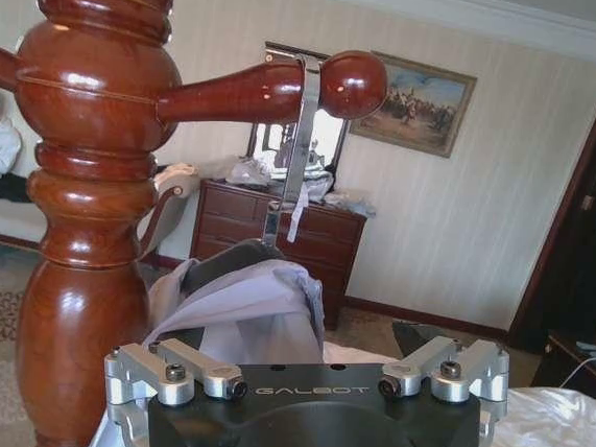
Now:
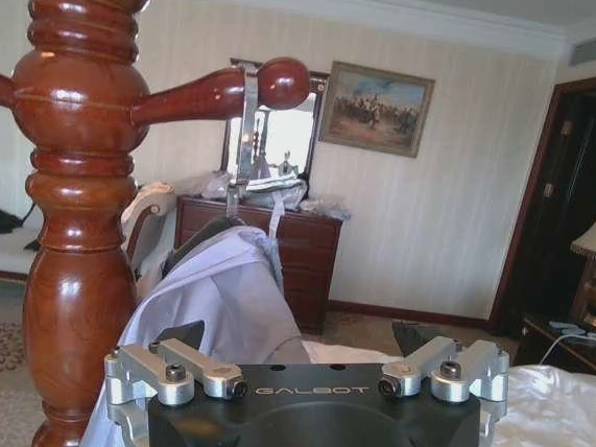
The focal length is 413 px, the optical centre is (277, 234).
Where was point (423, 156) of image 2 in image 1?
[456, 156]
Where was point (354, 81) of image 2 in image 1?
[391, 74]
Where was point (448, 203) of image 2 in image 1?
[478, 207]
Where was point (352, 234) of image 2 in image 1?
[375, 231]
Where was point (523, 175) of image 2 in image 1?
[561, 185]
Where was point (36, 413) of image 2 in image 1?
hidden
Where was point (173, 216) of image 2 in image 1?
[196, 199]
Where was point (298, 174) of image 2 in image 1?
[324, 166]
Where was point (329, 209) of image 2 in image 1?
[354, 204]
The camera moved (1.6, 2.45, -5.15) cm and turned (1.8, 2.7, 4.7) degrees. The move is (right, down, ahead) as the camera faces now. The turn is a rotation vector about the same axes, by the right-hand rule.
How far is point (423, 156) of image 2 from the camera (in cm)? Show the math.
In image 1: (456, 156)
Lens distortion: small
Without the rotation = (456, 156) rotated by (-1.8, -2.7, -4.7) degrees = (426, 157)
Shift in x = 426 - 423 = 3 px, too small to triangulate
Depth by eye ~ 336.7 cm
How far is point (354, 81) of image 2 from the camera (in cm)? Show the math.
In image 1: (391, 74)
Lens distortion: small
Without the rotation = (391, 74) rotated by (-1.8, -2.7, -4.7) degrees = (357, 83)
Shift in x = 357 - 354 = 3 px, too small to triangulate
Depth by eye ~ 320.3 cm
